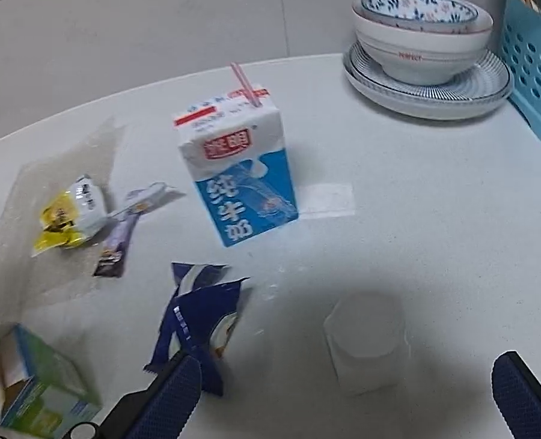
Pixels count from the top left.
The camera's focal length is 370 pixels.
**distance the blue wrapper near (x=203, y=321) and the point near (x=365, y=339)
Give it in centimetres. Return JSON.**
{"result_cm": 10.8}

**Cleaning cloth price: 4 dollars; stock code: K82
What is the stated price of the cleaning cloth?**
4 dollars

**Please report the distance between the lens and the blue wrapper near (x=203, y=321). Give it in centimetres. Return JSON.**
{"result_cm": 22.4}

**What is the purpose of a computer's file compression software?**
It reduces the size of files so that they occupy less storage space and can be transferred more quickly.

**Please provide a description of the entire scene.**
A white surface holds a blue, white and red milk carton with a straw, several crumpled wrappers, and a translucent white object. Bowls and a plate are stacked at the upper right beside a light blue perforated item, and part of a green box is visible at the lower left. Dark gripper fingers appear along the bottom and right edges.

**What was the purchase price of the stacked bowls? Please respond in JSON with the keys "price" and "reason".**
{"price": null, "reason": "The purchase price cannot be determined from the photo."}

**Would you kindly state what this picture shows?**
The picture shows a white surface with a milk carton, crumpled wrappers, a translucent white object, and stacked dishes, viewed from beside a dark gripper.

